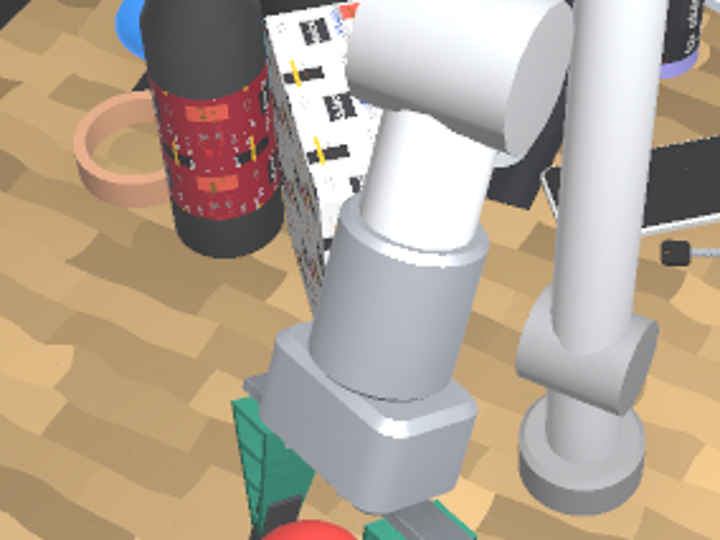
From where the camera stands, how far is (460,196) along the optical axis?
69.0cm

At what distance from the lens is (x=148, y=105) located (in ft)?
4.503

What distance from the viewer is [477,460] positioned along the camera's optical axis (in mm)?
1178

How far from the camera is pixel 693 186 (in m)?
1.307

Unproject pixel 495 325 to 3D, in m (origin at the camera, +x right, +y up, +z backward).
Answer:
(0.089, -0.037, -1.247)

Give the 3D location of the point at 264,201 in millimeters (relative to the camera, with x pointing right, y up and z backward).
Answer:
(-63, 46, -1272)

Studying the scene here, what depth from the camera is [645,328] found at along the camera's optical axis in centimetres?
105.4

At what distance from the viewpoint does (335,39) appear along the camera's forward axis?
1.149 metres

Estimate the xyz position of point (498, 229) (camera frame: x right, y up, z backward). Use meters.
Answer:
(0.095, 0.028, -1.301)

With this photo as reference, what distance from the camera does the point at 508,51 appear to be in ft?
2.123

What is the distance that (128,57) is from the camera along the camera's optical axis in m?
1.433

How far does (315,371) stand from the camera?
739 millimetres
